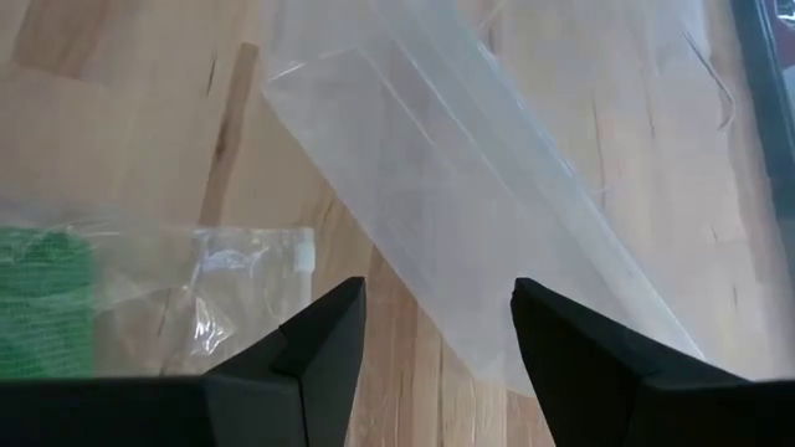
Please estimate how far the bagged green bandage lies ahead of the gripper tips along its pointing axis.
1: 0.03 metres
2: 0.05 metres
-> 2
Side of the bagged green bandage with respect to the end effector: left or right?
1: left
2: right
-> 1
